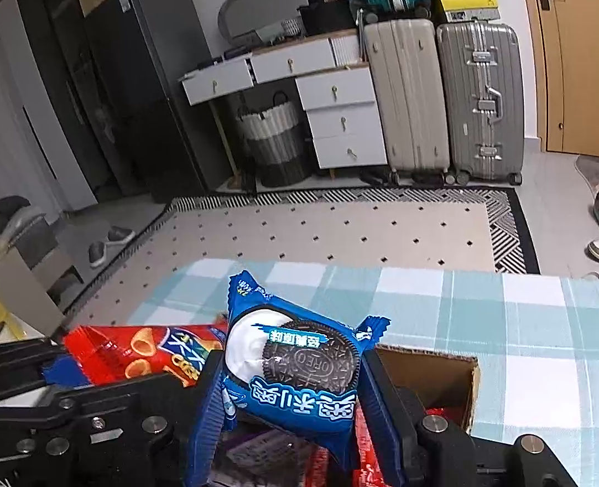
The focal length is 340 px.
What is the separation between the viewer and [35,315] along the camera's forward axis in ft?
3.648

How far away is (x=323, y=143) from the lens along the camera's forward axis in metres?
2.121

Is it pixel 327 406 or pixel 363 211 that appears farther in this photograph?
pixel 363 211

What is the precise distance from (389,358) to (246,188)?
2189 millimetres

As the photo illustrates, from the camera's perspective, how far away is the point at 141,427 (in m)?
0.069

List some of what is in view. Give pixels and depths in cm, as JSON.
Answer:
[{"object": "cardboard box", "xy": [443, 369], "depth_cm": 20.1}, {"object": "blue Oreo packet", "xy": [293, 363], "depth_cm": 11.1}]

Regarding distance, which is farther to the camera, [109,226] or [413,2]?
[109,226]

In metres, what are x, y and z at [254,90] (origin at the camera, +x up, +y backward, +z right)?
(1.028, -2.089, -0.294)

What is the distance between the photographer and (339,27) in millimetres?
1636

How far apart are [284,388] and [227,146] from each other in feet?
7.568

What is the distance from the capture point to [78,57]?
191.6cm

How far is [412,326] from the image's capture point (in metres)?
0.365

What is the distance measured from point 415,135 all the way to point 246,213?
1118 millimetres

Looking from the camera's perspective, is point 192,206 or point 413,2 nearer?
point 413,2

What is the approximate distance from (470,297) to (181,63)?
84.37 inches

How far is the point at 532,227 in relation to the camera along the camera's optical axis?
4.734 ft

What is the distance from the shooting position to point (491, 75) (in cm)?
146.3

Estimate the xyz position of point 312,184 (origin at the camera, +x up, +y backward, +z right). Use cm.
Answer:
(39.2, -221.2, 8.4)
